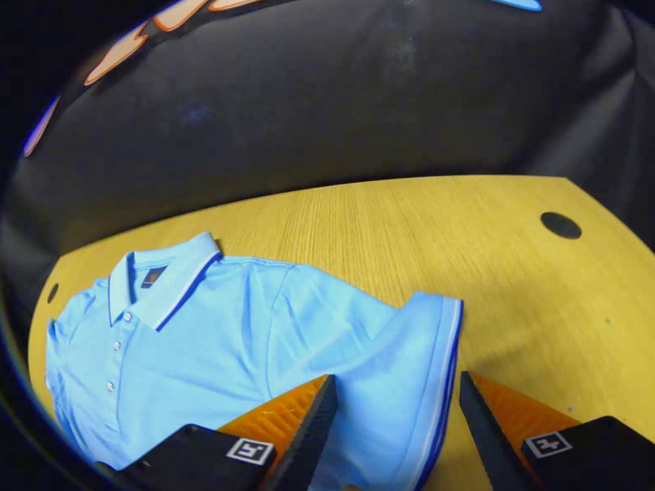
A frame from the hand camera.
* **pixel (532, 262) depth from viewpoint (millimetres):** 178
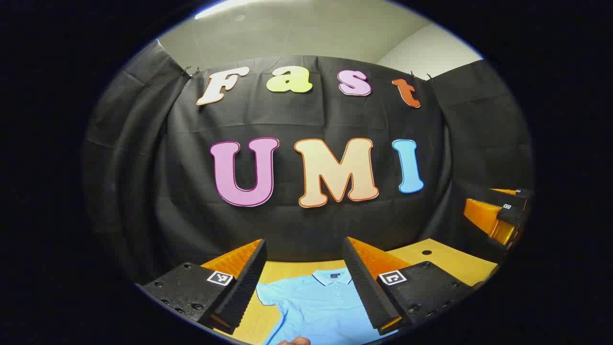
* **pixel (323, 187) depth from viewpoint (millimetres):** 470
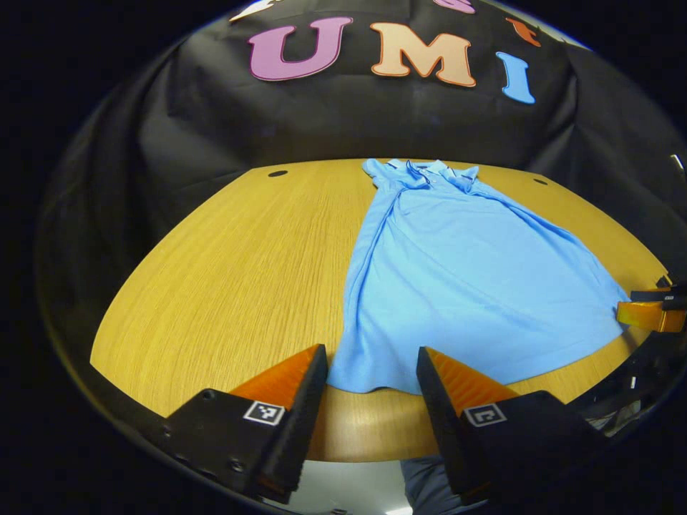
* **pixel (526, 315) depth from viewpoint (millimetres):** 151
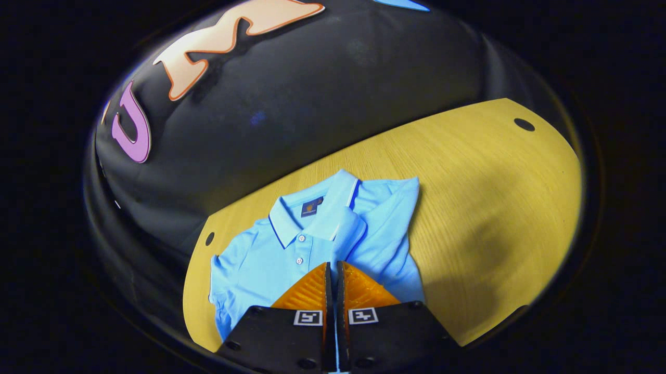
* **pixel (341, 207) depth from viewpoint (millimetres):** 221
